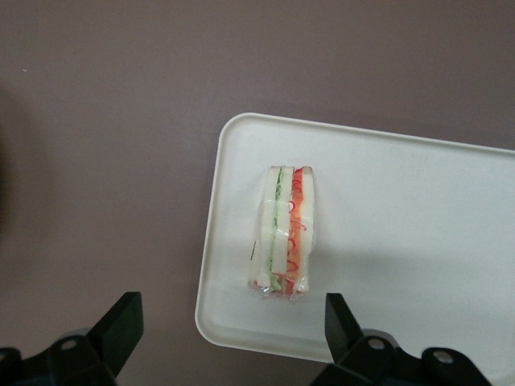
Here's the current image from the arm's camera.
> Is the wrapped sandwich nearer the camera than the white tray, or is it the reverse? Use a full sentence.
Of the white tray and the wrapped sandwich, the one nearer the lens is the wrapped sandwich.
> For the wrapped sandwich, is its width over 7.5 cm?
no
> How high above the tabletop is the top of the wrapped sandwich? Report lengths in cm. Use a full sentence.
Measured up from the tabletop, the highest point of the wrapped sandwich is at 10.6 cm.
